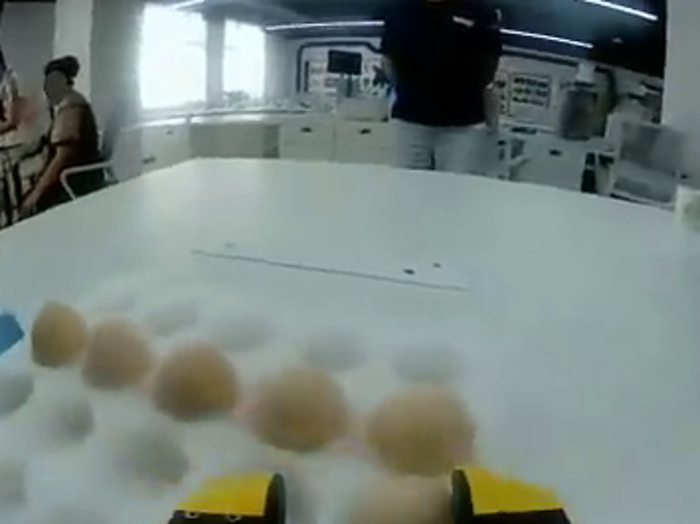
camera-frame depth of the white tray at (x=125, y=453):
0.143 m
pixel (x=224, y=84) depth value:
5.496 m
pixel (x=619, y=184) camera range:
2.082 m
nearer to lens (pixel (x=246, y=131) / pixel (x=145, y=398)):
Pixel (x=145, y=398)
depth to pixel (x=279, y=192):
0.679 m
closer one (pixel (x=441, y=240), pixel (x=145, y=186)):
Pixel (x=441, y=240)
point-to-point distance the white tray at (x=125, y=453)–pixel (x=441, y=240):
0.404 m
